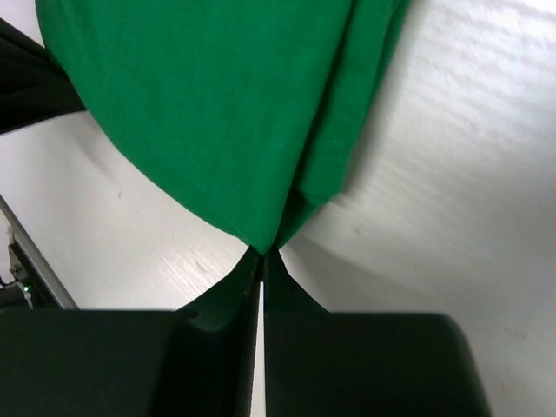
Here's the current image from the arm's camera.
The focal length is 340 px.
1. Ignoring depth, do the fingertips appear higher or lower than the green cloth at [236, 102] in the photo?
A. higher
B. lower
B
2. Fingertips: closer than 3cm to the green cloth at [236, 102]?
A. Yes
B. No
B
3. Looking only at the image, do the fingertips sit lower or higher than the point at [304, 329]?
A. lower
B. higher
B
